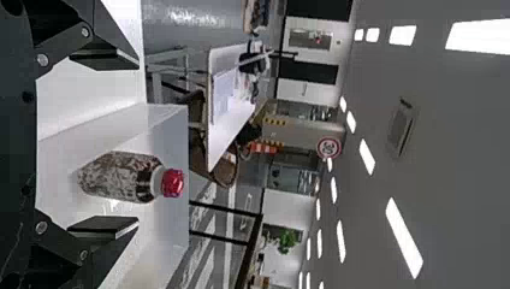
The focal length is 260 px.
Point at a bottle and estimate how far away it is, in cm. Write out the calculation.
Pixel: (128, 177)
Edges: (128, 200), (134, 153)
Size in the image = √((134 − 128)² + (200 − 153)²) = 47 px
Physical size ≈ 6.0 cm
Distance from the camera = focal length × physical size / size in the image = 260 × 6.0 / 47 = 33.2 cm
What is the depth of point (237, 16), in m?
3.950
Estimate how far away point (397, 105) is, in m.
4.328
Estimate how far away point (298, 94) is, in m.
10.555
